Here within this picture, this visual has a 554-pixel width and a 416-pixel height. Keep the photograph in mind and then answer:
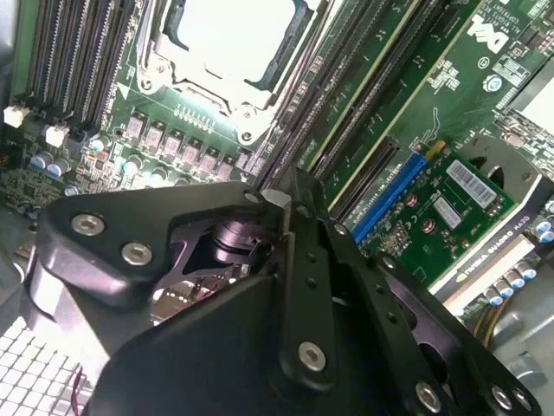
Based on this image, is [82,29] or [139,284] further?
[82,29]

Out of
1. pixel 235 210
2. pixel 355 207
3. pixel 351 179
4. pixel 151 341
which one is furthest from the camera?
pixel 355 207

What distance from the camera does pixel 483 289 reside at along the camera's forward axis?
212mm

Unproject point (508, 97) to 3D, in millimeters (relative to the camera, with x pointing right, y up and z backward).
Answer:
(116, 54, -169)

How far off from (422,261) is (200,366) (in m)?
0.117

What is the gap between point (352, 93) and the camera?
166 mm

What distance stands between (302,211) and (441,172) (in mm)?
77

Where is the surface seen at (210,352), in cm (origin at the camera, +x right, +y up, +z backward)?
(-1.2, -2.7, -6.4)

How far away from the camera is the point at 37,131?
0.548ft

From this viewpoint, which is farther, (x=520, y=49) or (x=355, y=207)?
(x=355, y=207)

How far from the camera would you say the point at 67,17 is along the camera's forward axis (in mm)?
156

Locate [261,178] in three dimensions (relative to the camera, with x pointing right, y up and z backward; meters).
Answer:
(-0.008, 0.015, -0.194)

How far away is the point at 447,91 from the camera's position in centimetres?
16.8

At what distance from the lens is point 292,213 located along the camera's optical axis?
125mm

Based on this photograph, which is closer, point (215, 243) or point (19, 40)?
point (215, 243)

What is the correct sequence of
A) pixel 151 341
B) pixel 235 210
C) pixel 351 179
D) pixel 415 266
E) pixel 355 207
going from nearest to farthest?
pixel 151 341
pixel 235 210
pixel 415 266
pixel 351 179
pixel 355 207

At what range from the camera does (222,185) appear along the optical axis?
0.117 m

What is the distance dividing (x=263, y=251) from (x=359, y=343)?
47 mm

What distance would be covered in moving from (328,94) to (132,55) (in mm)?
97

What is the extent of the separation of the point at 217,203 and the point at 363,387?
0.063 m

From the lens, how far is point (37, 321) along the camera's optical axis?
0.252ft

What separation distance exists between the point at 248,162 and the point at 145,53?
7.3 centimetres

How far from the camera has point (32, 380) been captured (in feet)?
1.107
